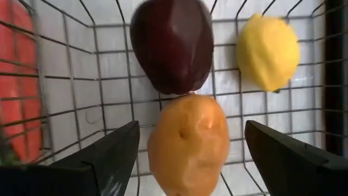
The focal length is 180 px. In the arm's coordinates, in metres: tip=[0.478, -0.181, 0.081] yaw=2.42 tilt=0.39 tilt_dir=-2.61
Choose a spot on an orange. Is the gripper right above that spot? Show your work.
Orange: at (187, 142)
Going straight down, the gripper lands at: (188, 125)
Error right in the image ≈ -0.001 m
Error up in the image ≈ -0.013 m
Image right, in the arm's axes = (cos(yaw), sin(yaw)) = (cos(2.42), sin(2.42)) = (-0.751, 0.661)
Image up, in the arm's axes = (-sin(yaw), cos(yaw)) = (-0.661, -0.751)
Move = error right · image right + error up · image up = -0.001 · (-0.751, 0.661) + (-0.013) · (-0.661, -0.751) = (0.009, 0.009) m
Target = tip + move = (0.478, -0.181) + (0.009, 0.009) = (0.487, -0.172) m
Length of the move = √(0.009² + 0.009²) = 0.013 m
Lined up (within 0.02 m)? 0.013 < 0.02, so yes
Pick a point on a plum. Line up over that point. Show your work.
Plum: at (171, 44)
Going straight down, the gripper lands at: (188, 125)
Error right in the image ≈ -0.014 m
Error up in the image ≈ 0.053 m
Image right, in the arm's axes = (cos(yaw), sin(yaw)) = (cos(2.42), sin(2.42)) = (-0.751, 0.661)
Image up, in the arm's axes = (-sin(yaw), cos(yaw)) = (-0.661, -0.751)
Move = error right · image right + error up · image up = -0.014 · (-0.751, 0.661) + 0.053 · (-0.661, -0.751) = (-0.025, -0.049) m
Target = tip + move = (0.478, -0.181) + (-0.025, -0.049) = (0.453, -0.230) m
Length of the move = √((-0.025)² + (-0.049)²) = 0.055 m
Lined up before the move (within 0.02 m)? 0.055 ≥ 0.02, so no
